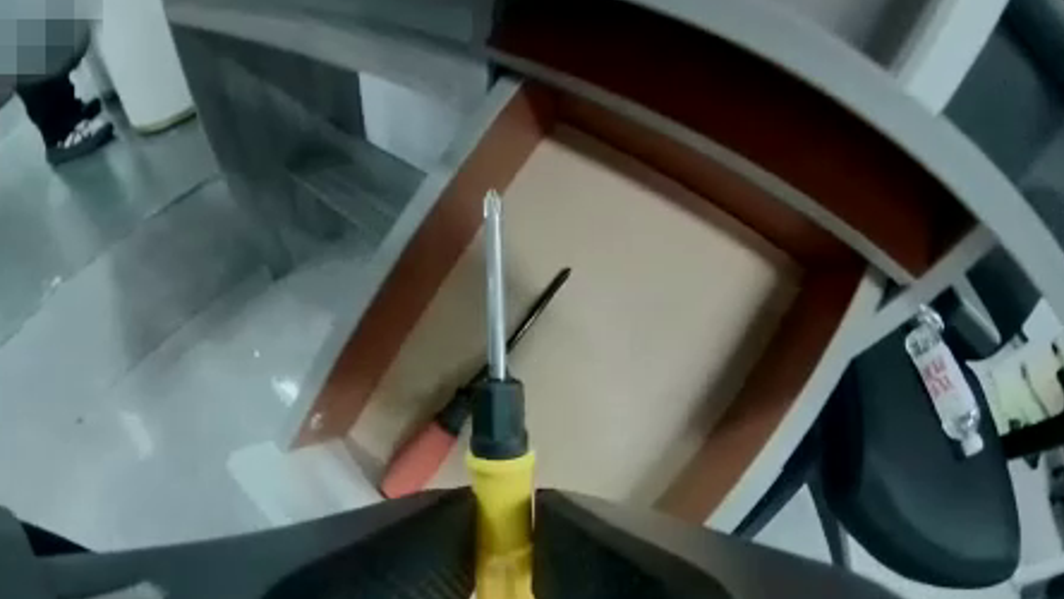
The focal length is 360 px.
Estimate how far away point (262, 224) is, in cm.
70.9
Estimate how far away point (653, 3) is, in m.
0.068
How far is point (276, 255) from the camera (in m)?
0.789
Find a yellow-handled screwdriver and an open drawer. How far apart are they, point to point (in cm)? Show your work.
Yellow-handled screwdriver: pixel (502, 564), depth ~ 10.1 cm
Open drawer: pixel (672, 312), depth ~ 18.6 cm
Offset in the image plane ~ 12.0 cm
Depth offset = 18.6 - 10.1 = 8.5 cm
Straight-line distance = sqrt(offset in the image plane**2 + depth offset**2) = sqrt(12.0**2 + 8.5**2) = 14.7 cm
